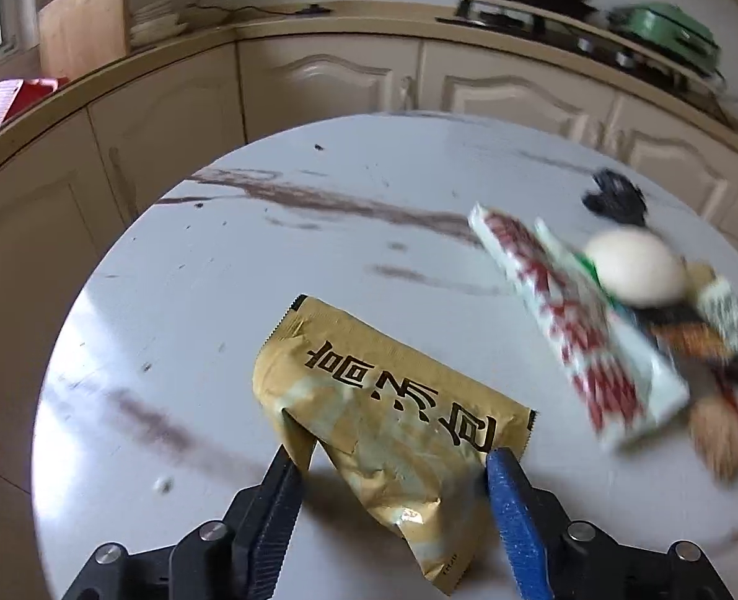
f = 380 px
Length of the straight line joining the surface at (446, 294) and the surface at (576, 476)?
Answer: 103mm.
How far away does the surface at (390, 201) sit from the point where this was shot?
Answer: 250mm.
Could you estimate how much farther the surface at (576, 476) is from the camera than the surface at (432, 485)?
Answer: 24mm.
Find the real distance, not the image one, between the surface at (432, 485) and the surface at (629, 133).
Answer: 848mm.
Could you work out the distance between the surface at (201, 488) and the surface at (496, 358)?
Answer: 130mm.
What is the distance between the camera and the surface at (496, 358)?
Answer: 162mm.
I want the one farther from the camera, the surface at (201, 488) or the surface at (446, 294).
Answer: The surface at (446, 294).
